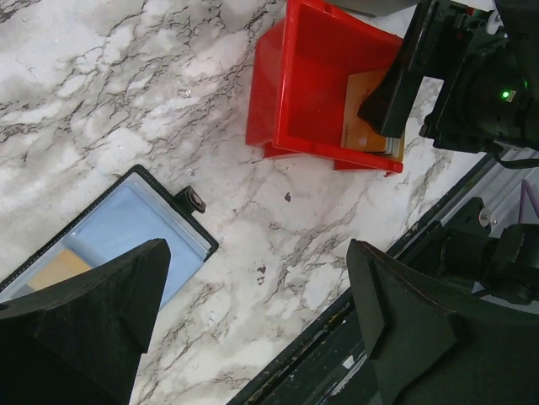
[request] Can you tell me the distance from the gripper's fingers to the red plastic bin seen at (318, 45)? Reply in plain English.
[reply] Around 23.9cm to the red plastic bin seen at (318, 45).
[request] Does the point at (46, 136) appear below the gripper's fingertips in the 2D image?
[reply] No.
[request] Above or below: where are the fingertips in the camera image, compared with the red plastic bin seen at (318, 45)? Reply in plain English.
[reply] The fingertips appear below the red plastic bin seen at (318, 45) in the camera image.
